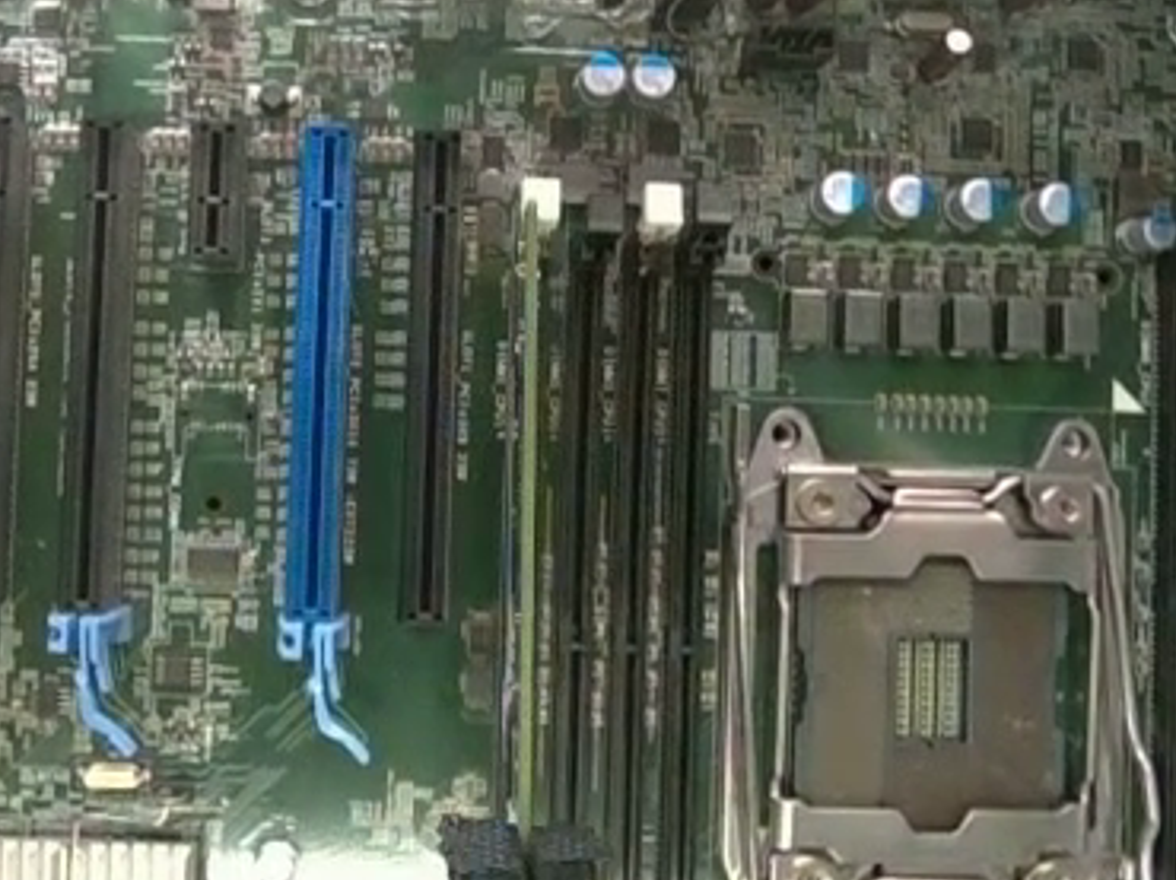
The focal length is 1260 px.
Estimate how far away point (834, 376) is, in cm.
23.8
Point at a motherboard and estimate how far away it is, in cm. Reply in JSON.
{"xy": [538, 373], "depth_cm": 23.5}
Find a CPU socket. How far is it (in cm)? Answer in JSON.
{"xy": [926, 627], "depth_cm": 23.4}
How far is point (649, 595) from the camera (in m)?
0.234
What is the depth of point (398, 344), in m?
0.237
